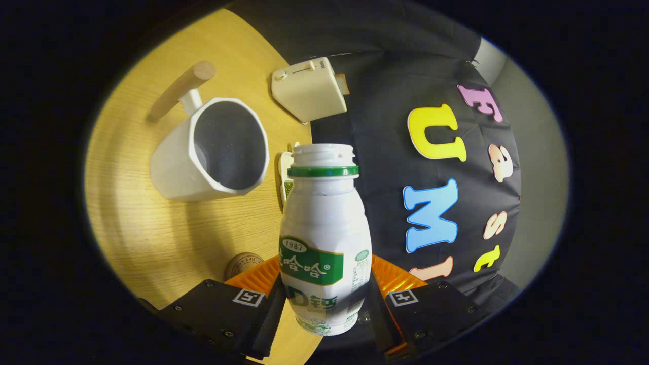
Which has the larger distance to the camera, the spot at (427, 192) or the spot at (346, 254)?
the spot at (427, 192)
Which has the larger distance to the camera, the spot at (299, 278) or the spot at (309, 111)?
the spot at (309, 111)
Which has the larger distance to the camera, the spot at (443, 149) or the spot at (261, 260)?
the spot at (443, 149)
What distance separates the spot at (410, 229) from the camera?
~68.0 cm
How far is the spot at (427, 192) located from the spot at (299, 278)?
~74.4 cm
